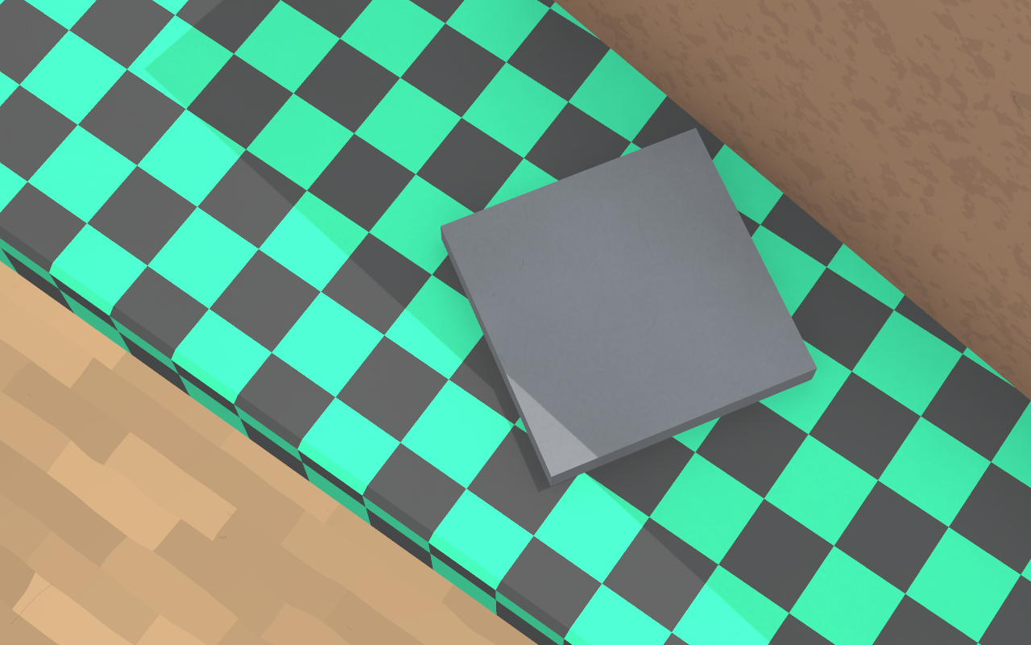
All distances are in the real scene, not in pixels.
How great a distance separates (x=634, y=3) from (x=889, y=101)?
0.074m

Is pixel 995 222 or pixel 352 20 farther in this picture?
pixel 352 20

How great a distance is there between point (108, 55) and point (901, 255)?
0.187 m

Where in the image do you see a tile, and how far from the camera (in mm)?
[626, 305], 405 mm

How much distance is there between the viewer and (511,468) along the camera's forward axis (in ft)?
1.313

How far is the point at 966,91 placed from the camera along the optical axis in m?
0.335

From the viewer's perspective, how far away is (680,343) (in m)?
0.402

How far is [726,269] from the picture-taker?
0.408 meters

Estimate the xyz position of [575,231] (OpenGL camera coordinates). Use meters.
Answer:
(0.013, 0.020, -0.411)

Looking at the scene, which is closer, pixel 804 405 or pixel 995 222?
pixel 995 222

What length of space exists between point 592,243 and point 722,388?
1.70 inches

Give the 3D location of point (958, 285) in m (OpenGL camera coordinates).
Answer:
(0.093, 0.008, -0.392)

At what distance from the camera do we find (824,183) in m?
0.404

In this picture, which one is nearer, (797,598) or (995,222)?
(995,222)

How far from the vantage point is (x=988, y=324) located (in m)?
0.395

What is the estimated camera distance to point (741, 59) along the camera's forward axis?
39.1cm

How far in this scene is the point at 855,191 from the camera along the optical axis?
0.396 meters

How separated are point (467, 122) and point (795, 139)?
7.7 cm
